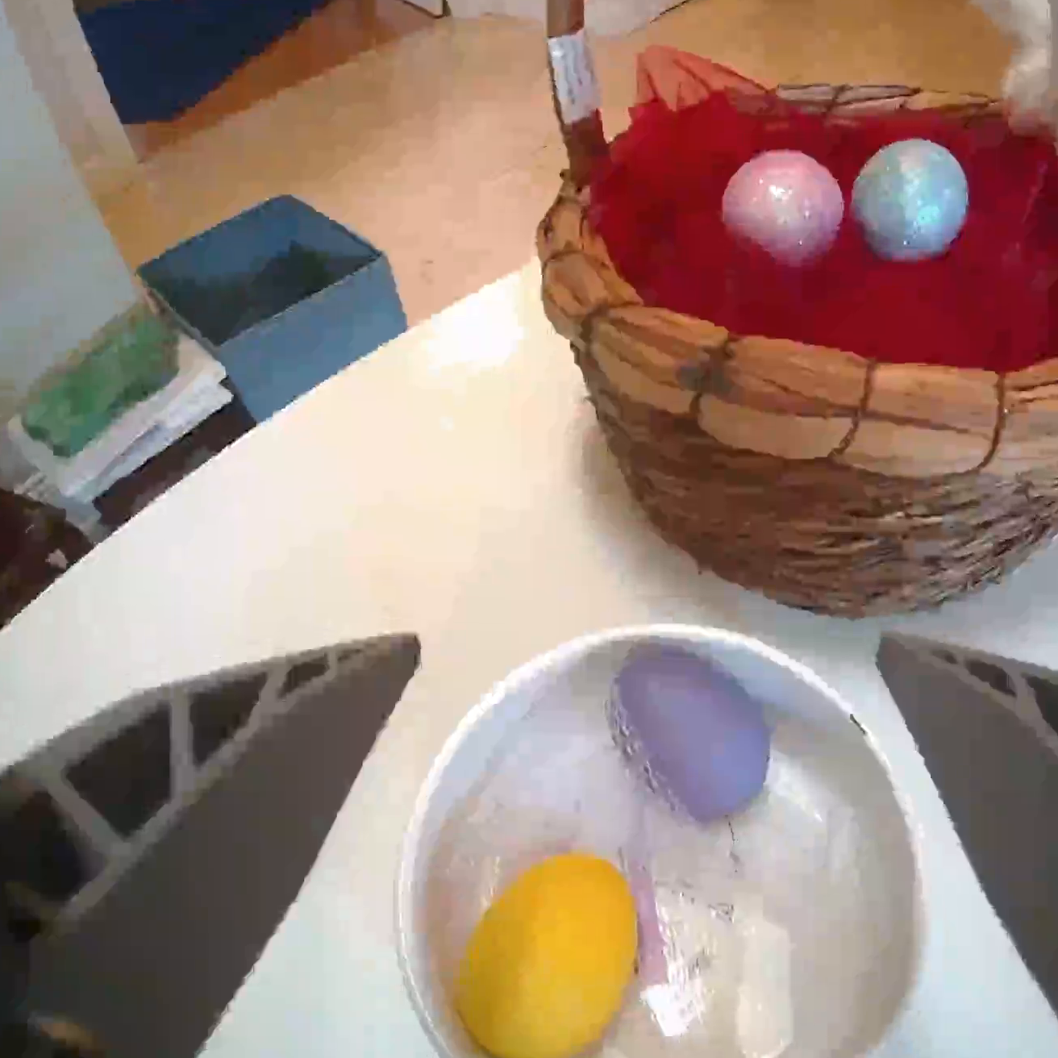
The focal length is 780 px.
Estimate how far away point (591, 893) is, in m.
0.190
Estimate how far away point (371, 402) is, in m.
0.395
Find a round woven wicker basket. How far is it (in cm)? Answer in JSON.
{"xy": [865, 456], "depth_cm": 20.8}
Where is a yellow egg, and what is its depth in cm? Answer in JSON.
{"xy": [545, 958], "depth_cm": 17.8}
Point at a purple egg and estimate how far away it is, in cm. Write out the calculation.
Pixel: (689, 730)
Edge pixels: (620, 666), (758, 796)
Apparent span = sqrt((758 - 620)^2 + (796 - 666)^2) = 190 px
Actual span ≈ 5.4 cm
Distance from the camera = focal length * actual span / apparent span = 780 * 5.4 / 190 = 22.2 cm
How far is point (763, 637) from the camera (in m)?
0.295
